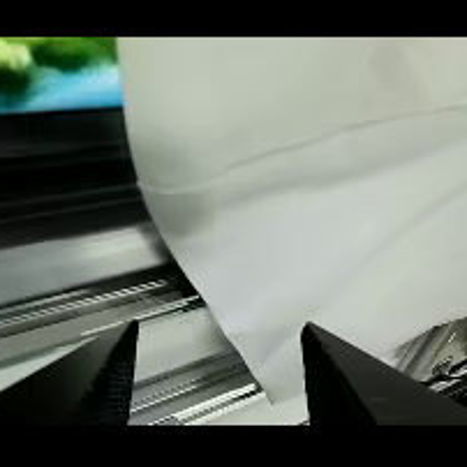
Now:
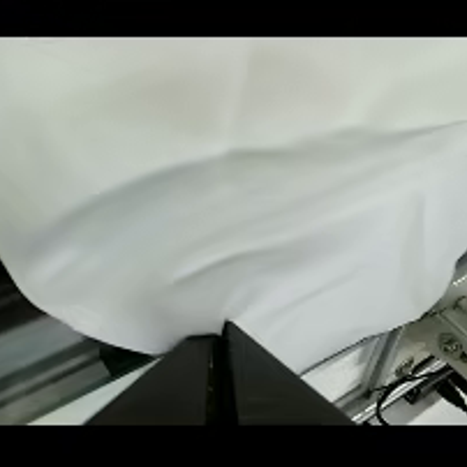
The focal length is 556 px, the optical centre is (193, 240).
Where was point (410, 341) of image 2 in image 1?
[453, 340]
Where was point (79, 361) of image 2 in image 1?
[153, 291]
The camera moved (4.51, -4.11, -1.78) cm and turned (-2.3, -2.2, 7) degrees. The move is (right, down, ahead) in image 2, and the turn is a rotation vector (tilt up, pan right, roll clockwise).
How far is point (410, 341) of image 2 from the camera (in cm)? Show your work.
Match in image 1: (453, 340)
Lens distortion: small
Corrected for the turn = (453, 340) rotated by (2.3, 2.2, -7) degrees = (487, 285)
Disparity in x = 487 - 410 = 77 px
Pixels from centre = 487 - 193 = 294 px
Depth = (focal length × move right - pixels from centre × move ahead) / disparity = (556 × 4.51 - 294 × (-1.78)) / 77 = (2507.56 - (-523.32)) / 77 = 3030.88 / 77 = 39.4 cm
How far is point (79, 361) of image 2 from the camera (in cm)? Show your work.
Match in image 1: (153, 291)
Lens distortion: small
Corrected for the turn = (153, 291) rotated by (2.3, 2.2, -7) degrees = (180, 272)
Disparity in x = 180 - 79 = 101 px
Pixels from centre = 180 - 193 = -13 px
Depth = (focal length × move right - pixels from centre × move ahead) / disparity = (556 × 4.51 - (-13) × (-1.78)) / 101 = (2507.56 - 23.14) / 101 = 2484.42 / 101 = 24.6 cm
